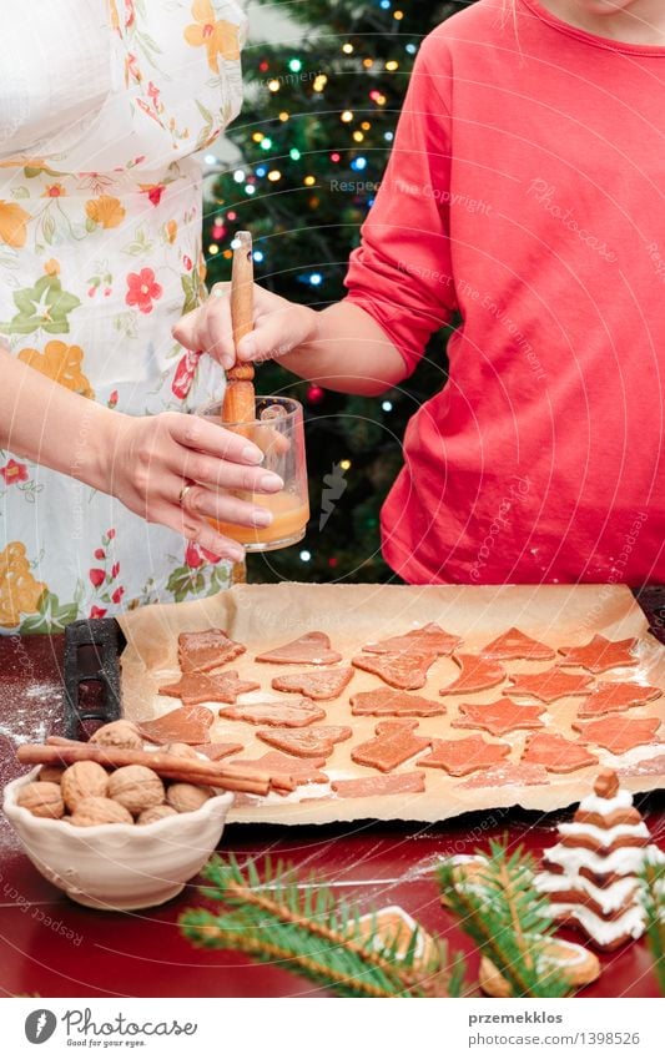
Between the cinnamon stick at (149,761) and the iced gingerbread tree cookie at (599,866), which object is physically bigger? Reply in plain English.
Of the iced gingerbread tree cookie at (599,866) and the cinnamon stick at (149,761), the one you would call bigger is the cinnamon stick.

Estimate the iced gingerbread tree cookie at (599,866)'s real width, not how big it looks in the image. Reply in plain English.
Measured across, the iced gingerbread tree cookie at (599,866) comes to 0.07 m.

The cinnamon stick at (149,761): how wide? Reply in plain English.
The cinnamon stick at (149,761) has a width of 0.01 m.

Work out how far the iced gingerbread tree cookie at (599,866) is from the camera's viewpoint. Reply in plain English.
Seen from the camera, the iced gingerbread tree cookie at (599,866) lies at a depth of 1.20 m.

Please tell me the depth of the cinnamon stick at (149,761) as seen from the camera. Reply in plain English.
The camera depth at the cinnamon stick at (149,761) is 1.23 m.

